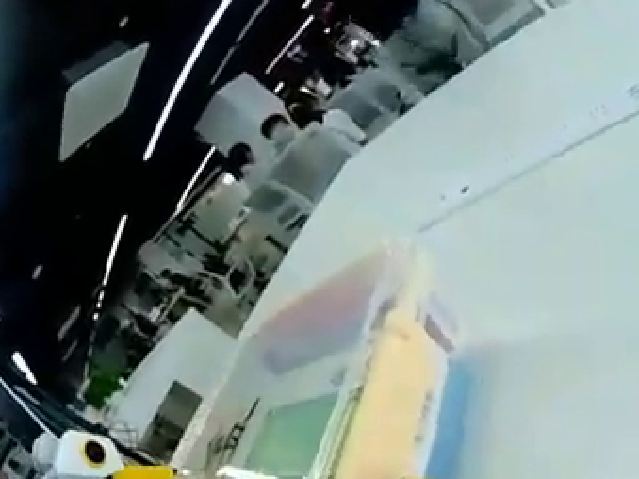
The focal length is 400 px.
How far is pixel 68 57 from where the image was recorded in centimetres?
242.6

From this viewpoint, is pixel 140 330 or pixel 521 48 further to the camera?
pixel 140 330

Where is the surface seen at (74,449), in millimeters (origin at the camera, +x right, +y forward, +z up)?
(-202, 244, -159)

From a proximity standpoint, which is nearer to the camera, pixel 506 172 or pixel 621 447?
pixel 621 447

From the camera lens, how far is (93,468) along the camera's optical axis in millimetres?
241

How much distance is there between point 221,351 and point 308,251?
1487 millimetres

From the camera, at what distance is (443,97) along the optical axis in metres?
0.781

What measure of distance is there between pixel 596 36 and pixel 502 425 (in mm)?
517

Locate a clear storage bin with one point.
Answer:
(319, 346)

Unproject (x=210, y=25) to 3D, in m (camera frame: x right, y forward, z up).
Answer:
(-1.137, 3.688, 2.310)

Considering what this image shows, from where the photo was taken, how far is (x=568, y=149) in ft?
0.956

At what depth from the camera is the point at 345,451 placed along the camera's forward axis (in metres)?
0.110

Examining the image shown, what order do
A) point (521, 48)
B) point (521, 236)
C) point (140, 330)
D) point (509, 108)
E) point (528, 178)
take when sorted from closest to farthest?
point (521, 236) → point (528, 178) → point (509, 108) → point (521, 48) → point (140, 330)

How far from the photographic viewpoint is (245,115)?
465.6 cm

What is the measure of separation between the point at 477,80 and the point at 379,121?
6.817ft

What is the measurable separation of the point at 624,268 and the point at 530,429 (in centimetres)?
10.3

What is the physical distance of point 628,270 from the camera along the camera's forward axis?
6.62 inches

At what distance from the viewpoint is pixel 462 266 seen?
0.306m
